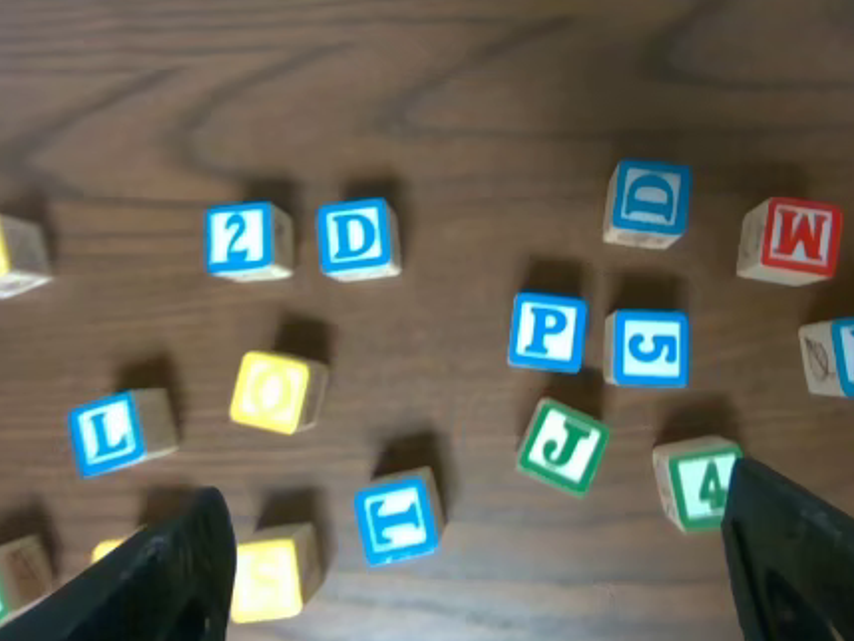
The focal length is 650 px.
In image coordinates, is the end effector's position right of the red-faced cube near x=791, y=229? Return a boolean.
false
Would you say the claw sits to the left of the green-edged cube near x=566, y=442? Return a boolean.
true
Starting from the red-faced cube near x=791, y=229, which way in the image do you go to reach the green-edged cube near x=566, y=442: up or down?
down
